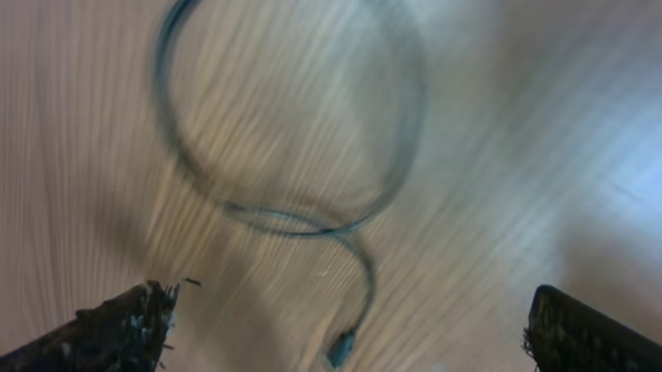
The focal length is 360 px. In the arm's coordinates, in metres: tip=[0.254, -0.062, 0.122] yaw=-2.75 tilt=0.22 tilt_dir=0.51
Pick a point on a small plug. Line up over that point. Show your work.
Small plug: at (339, 351)
Spot straight below the gripper: (406, 129)
Gap right in the picture ≈ -0.043 m
Gap up in the picture ≈ -0.204 m
Picture right, in the arm's axes = (cos(yaw), sin(yaw)) = (cos(-2.75), sin(-2.75)) = (-0.924, -0.382)
Picture up, in the arm's axes = (-sin(yaw), cos(yaw)) = (0.382, -0.924)
Move = gap right × picture right + gap up × picture up = -0.043 × (-0.924, -0.382) + (-0.204) × (0.382, -0.924) = (-0.038, 0.205) m
Target = tip + move = (0.254, -0.062) + (-0.038, 0.205) = (0.216, 0.143) m
Distance to move = √((-0.038)² + 0.205²) = 0.208 m
Lined up before the move (within 0.02 m)? 0.208 ≥ 0.02, so no
